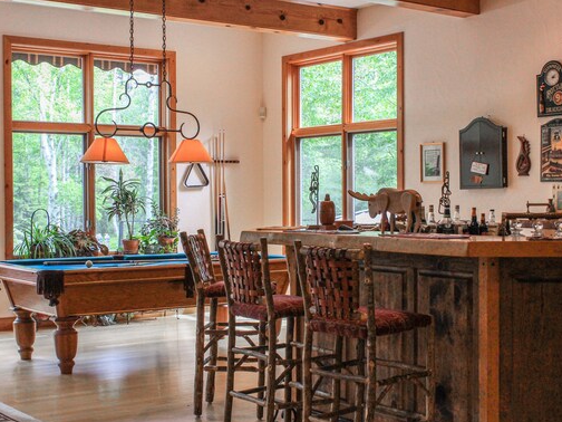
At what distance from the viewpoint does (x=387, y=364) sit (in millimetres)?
4461

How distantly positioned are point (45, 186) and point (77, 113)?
0.88 meters

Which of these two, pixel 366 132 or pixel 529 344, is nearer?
pixel 529 344

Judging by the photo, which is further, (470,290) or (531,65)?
(531,65)

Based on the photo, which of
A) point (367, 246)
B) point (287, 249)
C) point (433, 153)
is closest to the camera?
point (367, 246)

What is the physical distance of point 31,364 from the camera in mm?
7409

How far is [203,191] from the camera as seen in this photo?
35.4 feet

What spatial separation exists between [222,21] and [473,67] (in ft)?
8.26

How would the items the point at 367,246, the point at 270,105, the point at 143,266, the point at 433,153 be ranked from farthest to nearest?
the point at 270,105
the point at 433,153
the point at 143,266
the point at 367,246

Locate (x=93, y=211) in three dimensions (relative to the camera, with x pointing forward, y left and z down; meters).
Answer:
(10.05, 2.06, 0.01)

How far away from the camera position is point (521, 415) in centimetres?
428

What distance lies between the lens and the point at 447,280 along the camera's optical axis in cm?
444

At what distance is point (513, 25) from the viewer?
8.12 metres

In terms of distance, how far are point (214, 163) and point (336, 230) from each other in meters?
5.61

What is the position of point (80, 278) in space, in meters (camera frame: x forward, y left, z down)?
(6.85, 1.50, 0.51)

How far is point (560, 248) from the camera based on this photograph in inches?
162

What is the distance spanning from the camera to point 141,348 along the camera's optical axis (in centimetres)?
822

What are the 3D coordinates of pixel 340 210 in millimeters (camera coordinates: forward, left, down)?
(10258, -668, -6)

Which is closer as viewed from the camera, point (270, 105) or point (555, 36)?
point (555, 36)

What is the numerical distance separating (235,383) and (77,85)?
4.73 m

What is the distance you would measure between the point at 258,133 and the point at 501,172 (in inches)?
151

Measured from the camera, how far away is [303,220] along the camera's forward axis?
1076cm

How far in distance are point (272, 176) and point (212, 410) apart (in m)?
5.58
